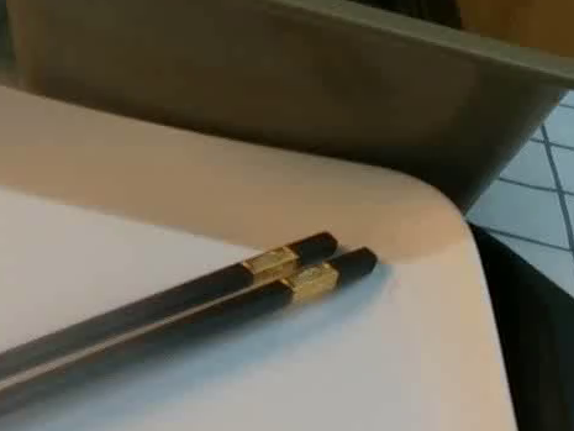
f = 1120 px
**Question:** please estimate depth for the spot at (357,177)
Measure in m. Roughly is fine.
**Answer:** 0.38

**Question:** I'd like the distance from the camera to the spot at (104,115). Measure in m. Roughly is fine.
**Answer:** 0.38

**Question:** How far back from the lens is the spot at (448,61)? Measure in m. Roughly is fine.
**Answer:** 0.35

**Question:** From the camera, how far is the spot at (149,282)? Measure in m. Roughly is fine.
**Answer:** 0.35

**Question:** Find the depth of the spot at (46,251). Measure in m. Roughly is fine.
**Answer:** 0.35

